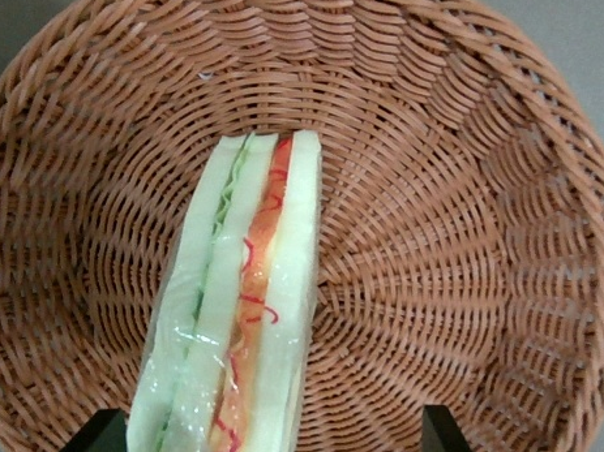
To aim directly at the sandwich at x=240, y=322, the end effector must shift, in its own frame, up.
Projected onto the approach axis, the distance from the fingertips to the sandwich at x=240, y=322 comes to 11 mm.
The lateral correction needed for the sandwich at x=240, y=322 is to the left.
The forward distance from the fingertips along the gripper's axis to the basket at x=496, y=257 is 88 mm.
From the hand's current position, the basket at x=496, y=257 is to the right.
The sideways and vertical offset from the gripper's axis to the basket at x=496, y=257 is 87 mm to the right and 35 mm up.
